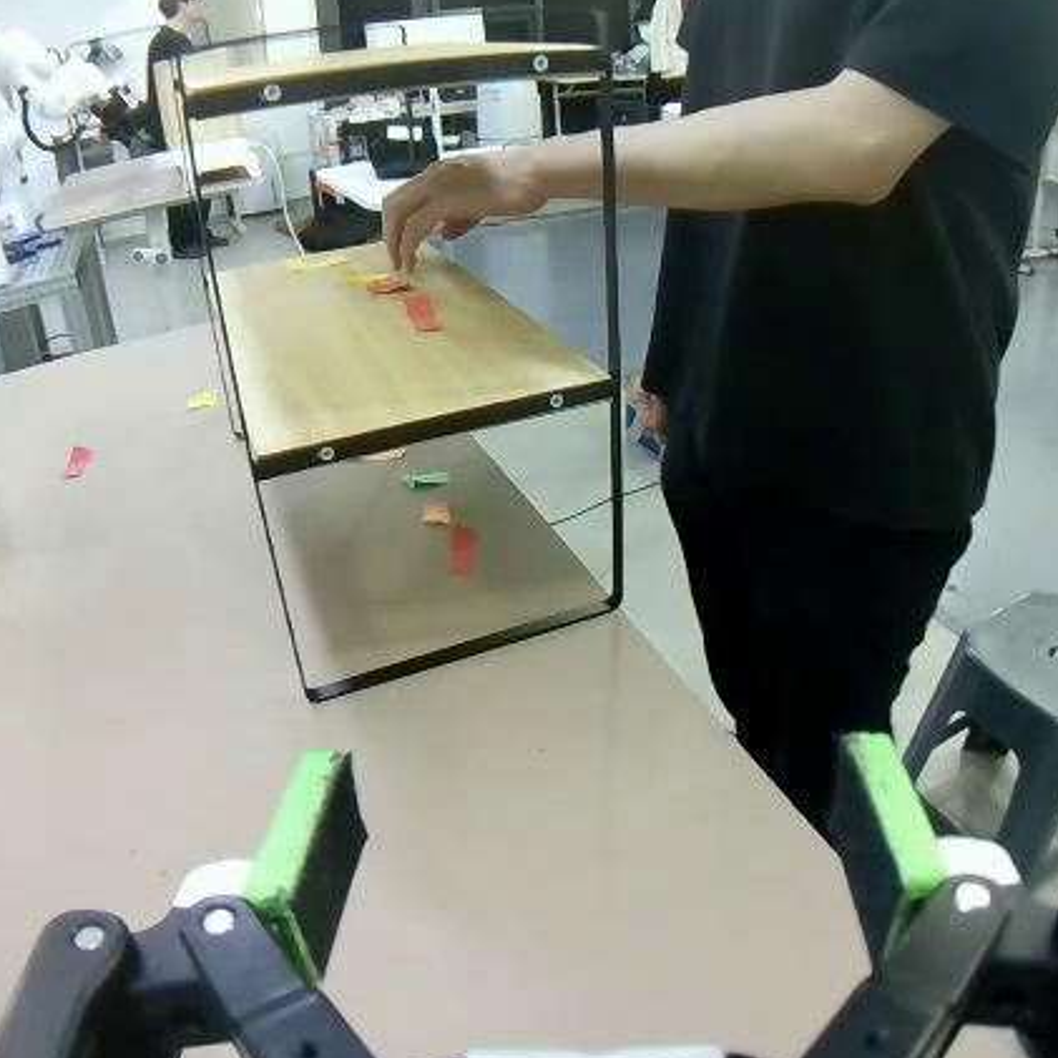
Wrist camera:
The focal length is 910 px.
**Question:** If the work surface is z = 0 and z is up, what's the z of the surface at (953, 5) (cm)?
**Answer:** 37.0

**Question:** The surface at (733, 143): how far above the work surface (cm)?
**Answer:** 27.9

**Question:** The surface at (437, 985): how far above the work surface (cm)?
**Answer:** 0.0

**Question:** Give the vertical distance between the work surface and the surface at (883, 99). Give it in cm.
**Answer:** 31.0

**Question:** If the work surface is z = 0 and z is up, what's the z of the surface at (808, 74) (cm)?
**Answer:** 31.6

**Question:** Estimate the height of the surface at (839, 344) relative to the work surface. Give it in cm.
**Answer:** 13.7

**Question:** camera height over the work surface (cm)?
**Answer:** 36.4

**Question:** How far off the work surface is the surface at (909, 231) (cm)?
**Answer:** 22.2

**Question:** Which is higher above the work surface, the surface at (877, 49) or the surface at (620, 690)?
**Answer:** surface at (877, 49)

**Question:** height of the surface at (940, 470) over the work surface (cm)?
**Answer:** 5.0

